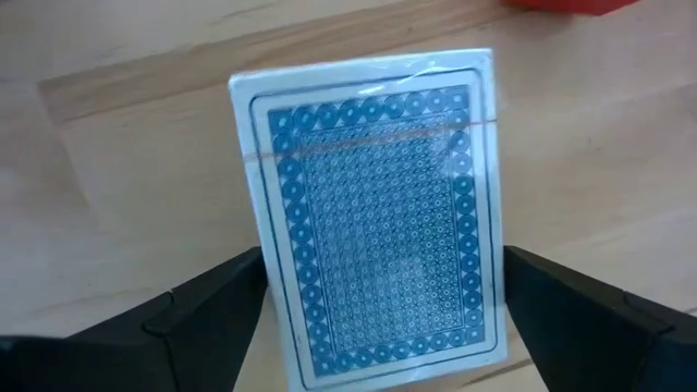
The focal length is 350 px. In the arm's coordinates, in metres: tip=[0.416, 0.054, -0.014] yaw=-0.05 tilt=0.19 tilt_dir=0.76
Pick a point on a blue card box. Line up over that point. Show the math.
Blue card box: pixel (376, 212)
Where the gripper would land: (384, 260)
Gap right in the image ≈ -0.007 m
Gap up in the image ≈ 0.021 m
Image right, in the arm's axes = (cos(yaw), sin(yaw)) = (cos(-0.05), sin(-0.05)) = (0.999, -0.050)
Image up, in the arm's axes = (-sin(yaw), cos(yaw)) = (0.050, 0.999)
Move = gap right × image right + gap up × image up = -0.007 × (0.999, -0.050) + 0.021 × (0.050, 0.999) = (-0.006, 0.021) m
Goal = tip + move = (0.416, 0.054) + (-0.006, 0.021) = (0.410, 0.075) m
Length of the move = √((-0.006)² + 0.021²) = 0.022 m
Lined up already (within 0.02 m)? 0.022 ≥ 0.02, so no
